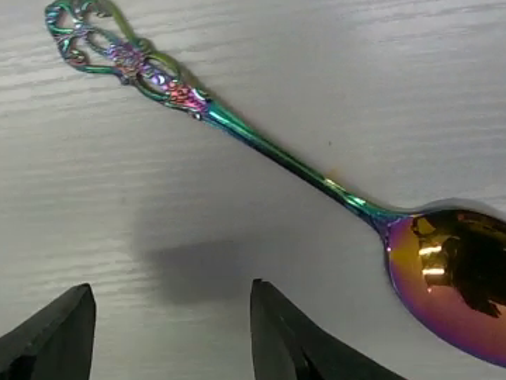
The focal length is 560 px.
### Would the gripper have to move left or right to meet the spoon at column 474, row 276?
right

